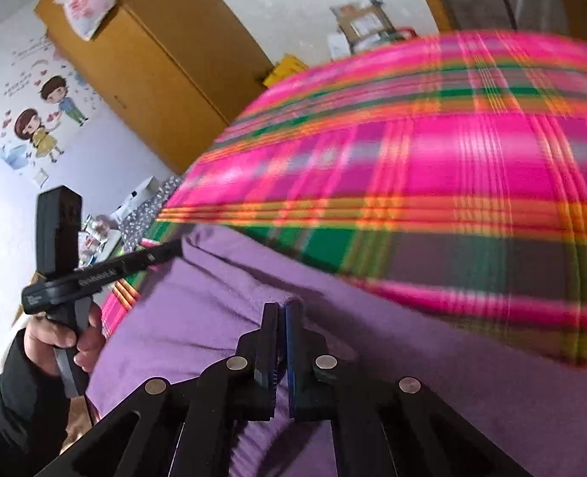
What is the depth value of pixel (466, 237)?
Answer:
Pixel (466, 237) sits about 12.5cm away.
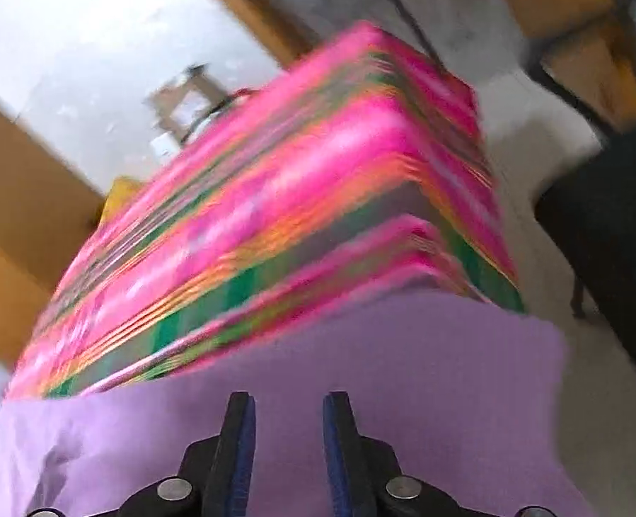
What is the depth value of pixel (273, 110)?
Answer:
Pixel (273, 110) sits about 53.3cm away.
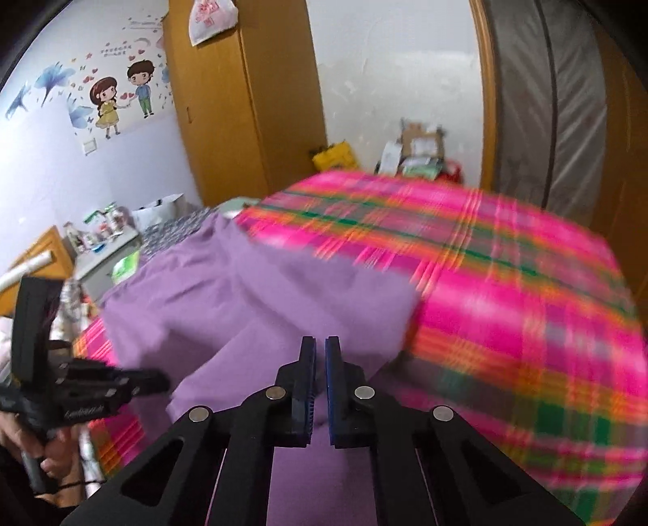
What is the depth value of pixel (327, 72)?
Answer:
Pixel (327, 72) sits about 113.1cm away.
